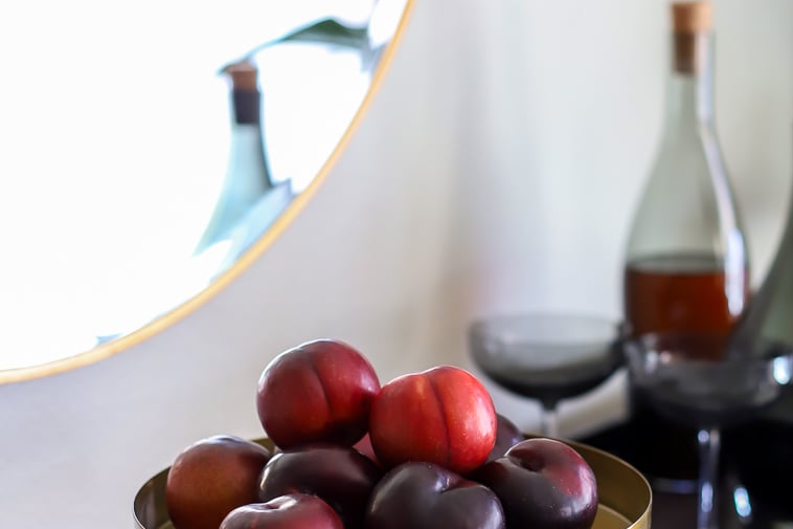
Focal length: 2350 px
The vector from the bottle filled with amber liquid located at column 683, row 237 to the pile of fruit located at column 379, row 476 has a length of 0.6 metres.
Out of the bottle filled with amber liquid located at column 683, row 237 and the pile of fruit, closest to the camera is the pile of fruit.
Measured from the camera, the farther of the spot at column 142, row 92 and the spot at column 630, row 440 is the spot at column 630, row 440.
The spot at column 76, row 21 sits 1.2 metres from the camera.
